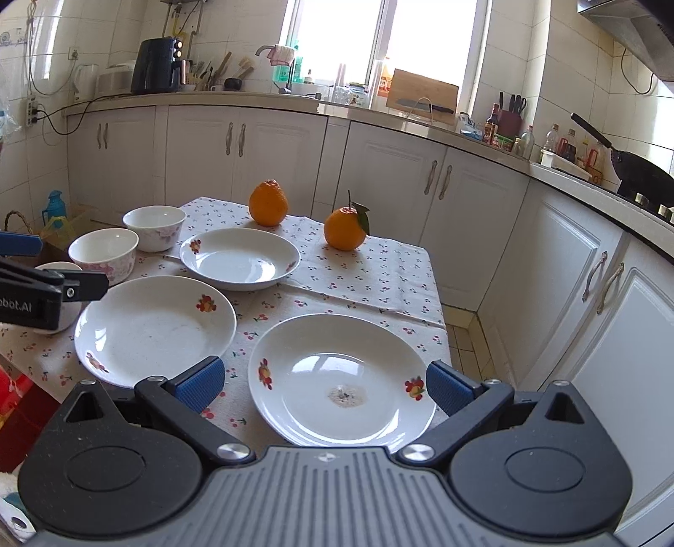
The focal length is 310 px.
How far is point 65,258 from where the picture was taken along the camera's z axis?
0.81 metres

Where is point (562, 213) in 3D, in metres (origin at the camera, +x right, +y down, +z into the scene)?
(0.745, -0.241, 0.764)

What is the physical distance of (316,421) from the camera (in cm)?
26.4

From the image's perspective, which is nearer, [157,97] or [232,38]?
[157,97]

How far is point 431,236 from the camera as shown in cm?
122.9

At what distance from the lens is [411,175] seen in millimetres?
1124

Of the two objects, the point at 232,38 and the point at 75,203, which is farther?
the point at 75,203

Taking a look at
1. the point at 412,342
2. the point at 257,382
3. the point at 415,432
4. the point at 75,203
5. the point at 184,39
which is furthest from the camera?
the point at 75,203

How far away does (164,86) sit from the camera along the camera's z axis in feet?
3.67

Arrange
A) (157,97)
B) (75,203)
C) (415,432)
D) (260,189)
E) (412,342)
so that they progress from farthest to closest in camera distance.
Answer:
(75,203)
(157,97)
(260,189)
(412,342)
(415,432)

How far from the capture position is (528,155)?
1125 mm

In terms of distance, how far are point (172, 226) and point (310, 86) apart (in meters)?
1.41

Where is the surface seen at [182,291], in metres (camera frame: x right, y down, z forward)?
(-0.177, 0.003, 0.358)

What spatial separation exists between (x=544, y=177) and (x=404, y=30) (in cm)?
117.2

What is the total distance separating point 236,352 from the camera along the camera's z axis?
320 mm

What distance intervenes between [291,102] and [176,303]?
987 millimetres

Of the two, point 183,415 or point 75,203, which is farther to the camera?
point 75,203

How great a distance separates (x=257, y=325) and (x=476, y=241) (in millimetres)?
1112

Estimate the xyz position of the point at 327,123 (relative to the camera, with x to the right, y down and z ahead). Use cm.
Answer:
(0.5, -63.2, 108.0)

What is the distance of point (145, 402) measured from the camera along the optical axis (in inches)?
2.94

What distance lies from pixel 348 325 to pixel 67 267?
1.195 feet

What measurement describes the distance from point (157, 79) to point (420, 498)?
65.91 inches

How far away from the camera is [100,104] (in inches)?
43.23
